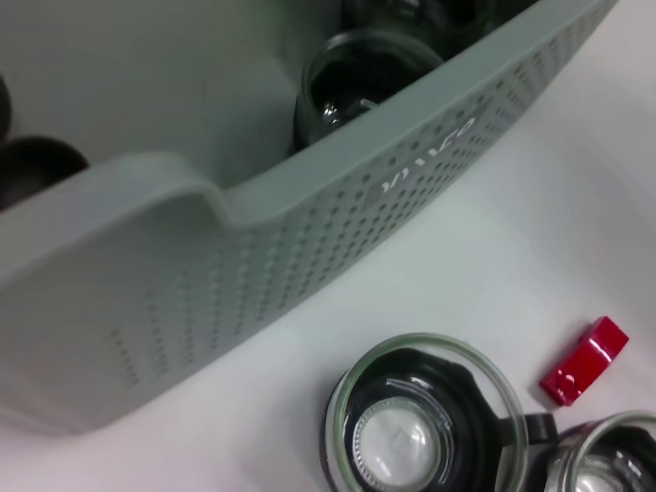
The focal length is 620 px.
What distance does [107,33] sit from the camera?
0.336 meters

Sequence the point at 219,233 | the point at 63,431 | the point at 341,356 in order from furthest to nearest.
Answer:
the point at 341,356 → the point at 63,431 → the point at 219,233

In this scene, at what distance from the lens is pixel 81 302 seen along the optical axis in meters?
0.124

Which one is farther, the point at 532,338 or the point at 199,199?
the point at 532,338

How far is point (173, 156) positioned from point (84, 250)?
0.021 m

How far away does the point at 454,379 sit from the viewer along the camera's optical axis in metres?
0.271

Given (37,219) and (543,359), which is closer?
(37,219)

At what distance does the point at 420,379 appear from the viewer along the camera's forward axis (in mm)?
278

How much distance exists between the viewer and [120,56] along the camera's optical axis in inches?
13.06

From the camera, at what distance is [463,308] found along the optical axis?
311 mm

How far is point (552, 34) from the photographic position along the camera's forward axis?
6.84 inches

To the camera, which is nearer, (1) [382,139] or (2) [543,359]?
(1) [382,139]

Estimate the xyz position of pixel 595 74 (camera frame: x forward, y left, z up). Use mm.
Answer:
(392, -170, 110)

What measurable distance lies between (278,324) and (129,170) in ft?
0.646

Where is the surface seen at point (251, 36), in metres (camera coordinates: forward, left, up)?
(0.353, 0.039, 0.120)

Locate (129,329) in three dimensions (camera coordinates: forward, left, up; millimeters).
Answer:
(159, 48, -20)

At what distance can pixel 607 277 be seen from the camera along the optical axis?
0.333 metres

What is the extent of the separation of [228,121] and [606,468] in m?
0.247

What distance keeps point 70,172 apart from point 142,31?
0.359 ft

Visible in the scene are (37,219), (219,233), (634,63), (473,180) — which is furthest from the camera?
(634,63)

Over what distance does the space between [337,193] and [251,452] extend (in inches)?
5.51

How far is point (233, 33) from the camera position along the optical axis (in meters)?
0.351

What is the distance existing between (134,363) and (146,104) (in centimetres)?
17.6
